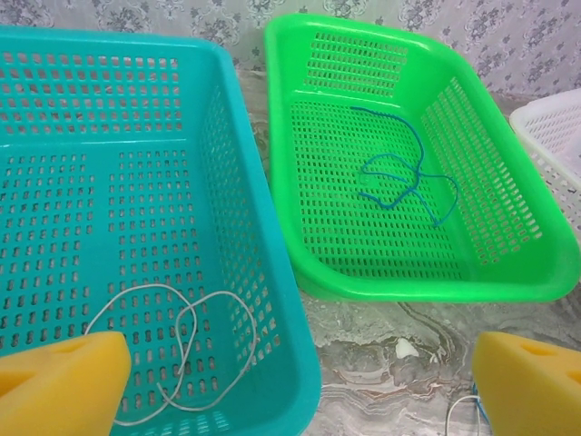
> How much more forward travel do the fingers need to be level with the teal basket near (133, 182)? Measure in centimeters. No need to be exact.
The forward distance from the fingertips along the gripper's pointing direction to the teal basket near (133, 182) is 27 centimetres.
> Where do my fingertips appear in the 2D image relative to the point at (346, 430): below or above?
In the 2D image, the fingertips are above the point at (346, 430).
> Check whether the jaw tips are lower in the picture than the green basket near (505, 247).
Yes.
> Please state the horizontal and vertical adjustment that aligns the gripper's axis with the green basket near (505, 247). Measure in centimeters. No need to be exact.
The sideways and vertical offset from the gripper's axis to the green basket near (505, 247) is 20 centimetres right and 10 centimetres down.
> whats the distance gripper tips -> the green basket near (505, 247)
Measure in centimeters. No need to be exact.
Measured at the fingertips, my distance to the green basket near (505, 247) is 33 centimetres.
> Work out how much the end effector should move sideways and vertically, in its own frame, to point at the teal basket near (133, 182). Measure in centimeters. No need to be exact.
To line the gripper up with the teal basket near (133, 182) in its own frame, it should move 17 centimetres left and 5 centimetres down.
